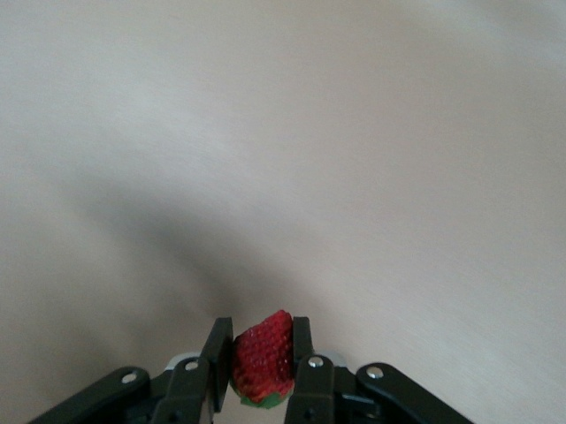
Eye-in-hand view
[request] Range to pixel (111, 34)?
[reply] The depth is 29.4 cm.
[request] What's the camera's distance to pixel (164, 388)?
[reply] The camera is 11.3 cm from pixel (164, 388).
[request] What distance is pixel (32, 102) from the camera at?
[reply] Somewhere near 28.9 cm.
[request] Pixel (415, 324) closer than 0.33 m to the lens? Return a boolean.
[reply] True
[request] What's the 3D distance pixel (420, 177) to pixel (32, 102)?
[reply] It comes to 32.1 cm.
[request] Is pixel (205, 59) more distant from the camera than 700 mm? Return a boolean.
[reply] False
